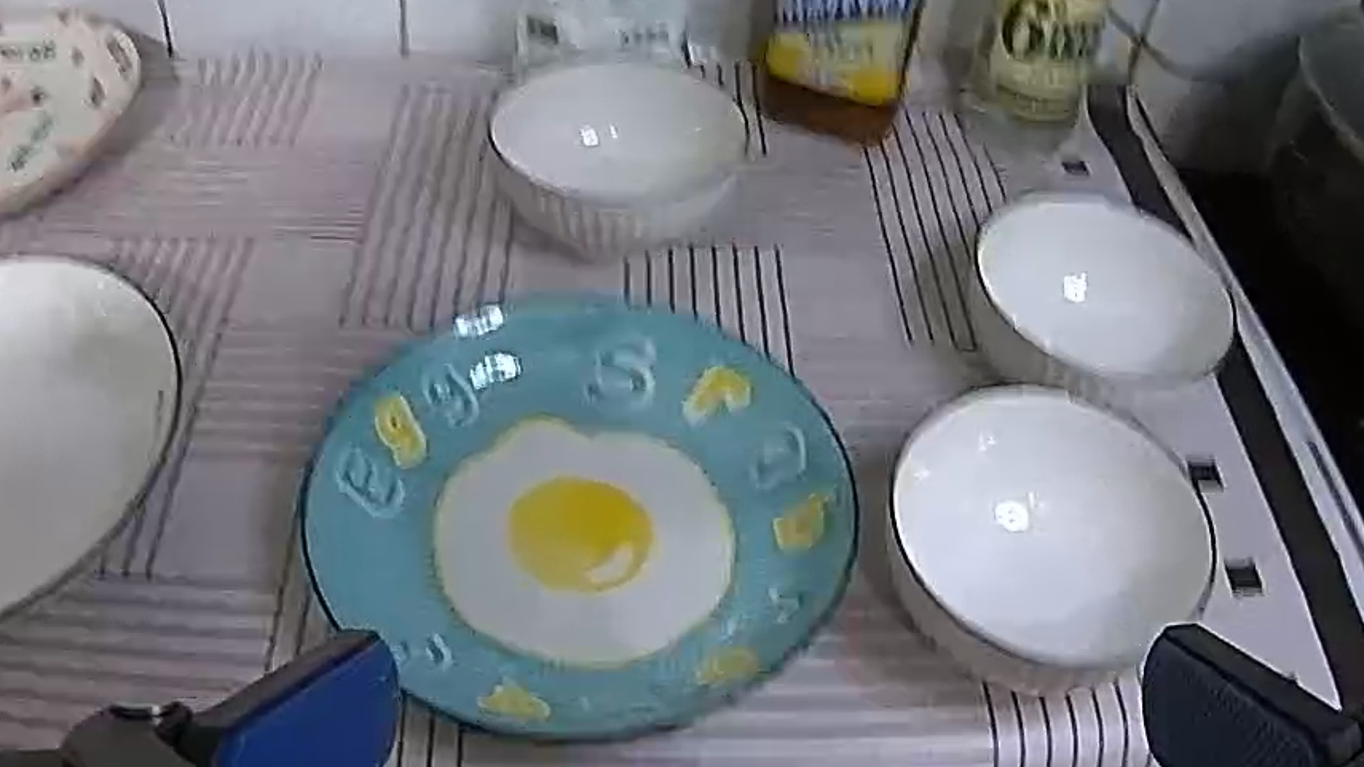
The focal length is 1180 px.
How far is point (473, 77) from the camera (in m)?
0.65
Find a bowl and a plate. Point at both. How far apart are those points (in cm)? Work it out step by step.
Bowl: at (1053, 538), depth ~ 44.7 cm
Plate: at (584, 509), depth ~ 43.6 cm
Offset in the image plane ~ 18.0 cm
Depth offset = 44.7 - 43.6 = 1.1 cm
Total distance = sqrt(offset in the image plane**2 + depth offset**2) = sqrt(18.0**2 + 1.1**2) = 18.0 cm
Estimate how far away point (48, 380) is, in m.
0.45
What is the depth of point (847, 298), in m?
0.56
